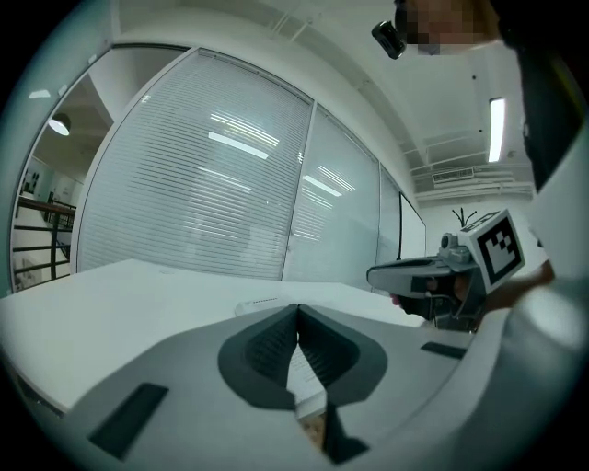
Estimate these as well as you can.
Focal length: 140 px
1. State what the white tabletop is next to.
The white tabletop is next to a row of glass panels with blinds.
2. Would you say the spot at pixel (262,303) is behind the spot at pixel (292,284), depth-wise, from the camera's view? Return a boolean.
false
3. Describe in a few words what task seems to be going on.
Handling something on a table with hand-held grippers
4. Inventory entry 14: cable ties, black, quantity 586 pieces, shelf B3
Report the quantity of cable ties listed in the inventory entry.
The entry lists 586 pieces of cable ties.
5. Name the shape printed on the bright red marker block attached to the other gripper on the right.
The marker block is not red; it is white with a black square pattern on it.
